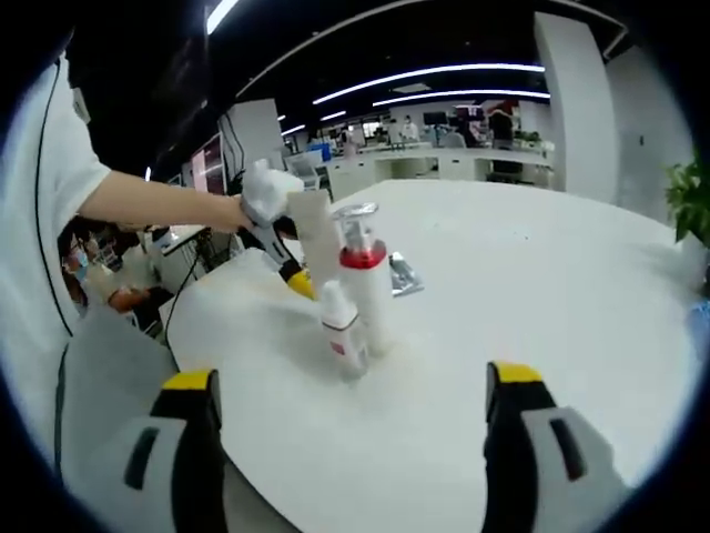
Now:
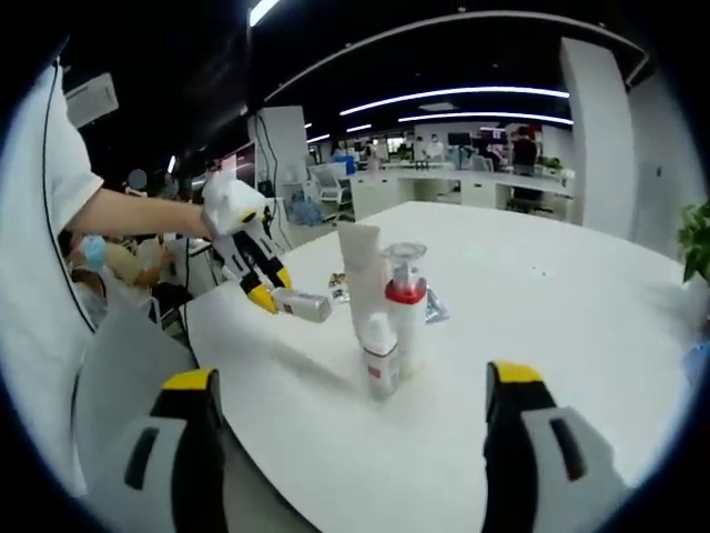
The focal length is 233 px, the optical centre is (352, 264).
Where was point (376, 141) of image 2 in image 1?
[352, 127]
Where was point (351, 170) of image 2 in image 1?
[327, 157]
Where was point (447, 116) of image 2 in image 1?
[421, 96]
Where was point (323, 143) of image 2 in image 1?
[299, 134]
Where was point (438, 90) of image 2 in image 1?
[411, 71]
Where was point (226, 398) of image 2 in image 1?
hidden
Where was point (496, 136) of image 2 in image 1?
[472, 113]
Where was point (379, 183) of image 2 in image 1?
[356, 167]
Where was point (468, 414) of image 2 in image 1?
[450, 391]
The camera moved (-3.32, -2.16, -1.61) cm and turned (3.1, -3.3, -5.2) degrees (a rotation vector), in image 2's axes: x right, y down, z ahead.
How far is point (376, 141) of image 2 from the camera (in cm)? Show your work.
In image 1: (352, 127)
Lens distortion: too large to triangulate
Estimated depth ≈ 492.4 cm
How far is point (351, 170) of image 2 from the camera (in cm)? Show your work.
In image 1: (327, 157)
Lens distortion: too large to triangulate
Estimated depth ≈ 369.8 cm
